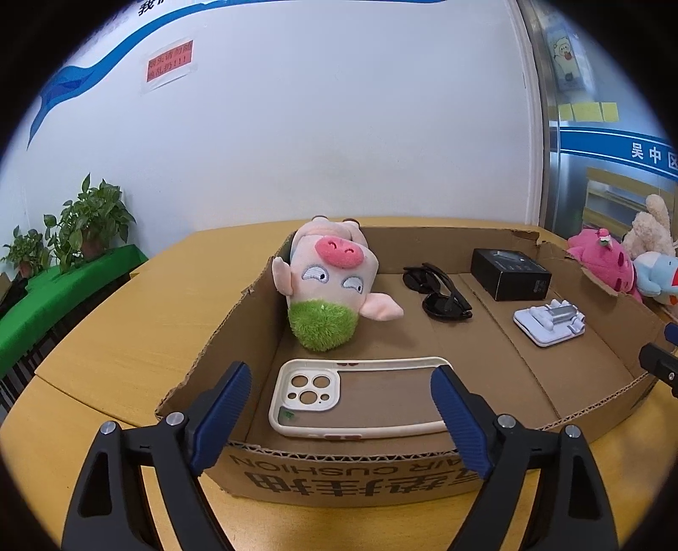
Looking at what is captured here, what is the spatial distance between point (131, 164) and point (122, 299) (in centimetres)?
77.0

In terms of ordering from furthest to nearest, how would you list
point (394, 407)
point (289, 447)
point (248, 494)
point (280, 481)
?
1. point (394, 407)
2. point (289, 447)
3. point (248, 494)
4. point (280, 481)

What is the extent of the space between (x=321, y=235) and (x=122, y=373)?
0.948 ft

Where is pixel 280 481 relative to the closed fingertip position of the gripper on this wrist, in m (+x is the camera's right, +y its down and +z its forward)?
(-0.026, 0.051, -0.037)

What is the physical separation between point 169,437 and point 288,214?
33.80 inches

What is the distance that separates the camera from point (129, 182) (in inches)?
29.74

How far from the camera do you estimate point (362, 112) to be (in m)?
0.682

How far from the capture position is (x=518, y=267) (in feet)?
0.996

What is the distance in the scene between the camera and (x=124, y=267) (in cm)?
81.8

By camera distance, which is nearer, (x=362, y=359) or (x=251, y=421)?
(x=251, y=421)

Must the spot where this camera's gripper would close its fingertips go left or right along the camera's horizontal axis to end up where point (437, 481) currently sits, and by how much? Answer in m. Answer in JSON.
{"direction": "right", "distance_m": 0.047}

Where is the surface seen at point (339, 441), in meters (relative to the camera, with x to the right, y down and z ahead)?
(0.000, 0.104, 0.163)

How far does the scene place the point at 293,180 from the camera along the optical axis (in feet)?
2.605

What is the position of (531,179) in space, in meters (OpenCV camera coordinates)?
(0.750, -0.444, 0.745)

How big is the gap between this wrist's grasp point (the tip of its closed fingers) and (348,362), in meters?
0.100

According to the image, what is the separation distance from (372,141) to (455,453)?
85.3 centimetres

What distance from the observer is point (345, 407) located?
18.9 cm

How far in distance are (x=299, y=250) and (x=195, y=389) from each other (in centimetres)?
16.5

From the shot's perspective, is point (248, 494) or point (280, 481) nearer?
point (280, 481)

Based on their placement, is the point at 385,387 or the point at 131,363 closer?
the point at 385,387

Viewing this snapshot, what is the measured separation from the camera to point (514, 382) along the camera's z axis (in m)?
0.191

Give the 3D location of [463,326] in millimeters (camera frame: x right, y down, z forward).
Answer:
(143, 38, 276)

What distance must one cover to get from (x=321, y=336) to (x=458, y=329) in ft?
0.515

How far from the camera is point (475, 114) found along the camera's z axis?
654mm

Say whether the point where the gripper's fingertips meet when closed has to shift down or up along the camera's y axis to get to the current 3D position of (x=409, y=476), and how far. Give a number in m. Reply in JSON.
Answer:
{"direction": "down", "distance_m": 0.042}

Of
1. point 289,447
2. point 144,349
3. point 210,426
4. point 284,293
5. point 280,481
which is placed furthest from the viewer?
point 144,349

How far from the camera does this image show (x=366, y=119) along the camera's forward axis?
27.36 inches
